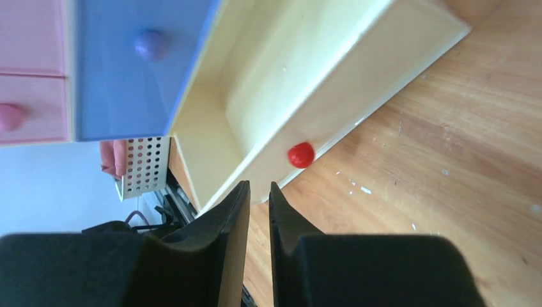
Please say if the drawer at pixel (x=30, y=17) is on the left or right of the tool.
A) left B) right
A)
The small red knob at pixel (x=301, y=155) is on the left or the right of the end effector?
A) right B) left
A)
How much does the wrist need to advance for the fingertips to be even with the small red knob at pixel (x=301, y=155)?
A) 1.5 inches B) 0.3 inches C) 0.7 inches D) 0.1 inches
A)
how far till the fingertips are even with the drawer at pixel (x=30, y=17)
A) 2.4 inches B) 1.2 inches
A)
